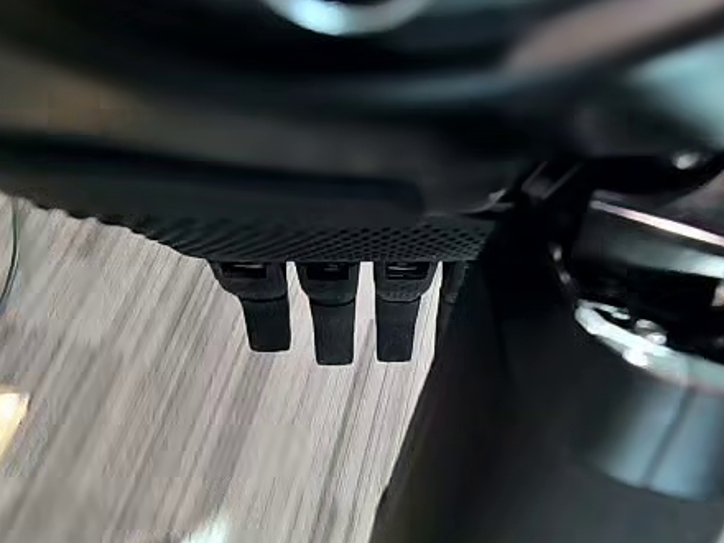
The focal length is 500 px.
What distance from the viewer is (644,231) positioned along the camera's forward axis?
6.1cm

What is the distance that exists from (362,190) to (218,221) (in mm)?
25

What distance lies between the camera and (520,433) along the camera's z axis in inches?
2.61

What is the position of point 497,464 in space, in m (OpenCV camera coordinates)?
(0.020, 0.028, 0.069)

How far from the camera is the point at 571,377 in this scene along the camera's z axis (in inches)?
2.40

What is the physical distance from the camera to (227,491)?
1.786 ft

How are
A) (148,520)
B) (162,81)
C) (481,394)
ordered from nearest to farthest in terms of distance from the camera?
1. (162,81)
2. (481,394)
3. (148,520)

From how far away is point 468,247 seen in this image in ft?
0.310

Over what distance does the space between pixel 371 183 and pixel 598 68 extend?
0.027m

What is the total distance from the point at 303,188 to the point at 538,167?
1.20 inches

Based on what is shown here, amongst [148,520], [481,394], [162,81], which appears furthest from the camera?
[148,520]

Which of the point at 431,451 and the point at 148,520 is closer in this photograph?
the point at 431,451

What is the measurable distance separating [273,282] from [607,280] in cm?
9.1

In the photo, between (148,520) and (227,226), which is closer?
(227,226)

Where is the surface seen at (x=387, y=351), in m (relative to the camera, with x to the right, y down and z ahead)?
(0.009, 0.029, 0.176)

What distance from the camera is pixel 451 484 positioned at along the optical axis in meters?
0.076

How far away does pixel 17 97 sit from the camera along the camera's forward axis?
5.3 cm

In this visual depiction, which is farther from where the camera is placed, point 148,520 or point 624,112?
point 148,520

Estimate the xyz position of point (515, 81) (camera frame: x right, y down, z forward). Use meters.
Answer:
(0.016, -0.019, 0.051)

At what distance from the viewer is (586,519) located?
63 mm

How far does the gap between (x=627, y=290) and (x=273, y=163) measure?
0.049 m

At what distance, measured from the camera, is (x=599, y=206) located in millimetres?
61

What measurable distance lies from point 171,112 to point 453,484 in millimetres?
64
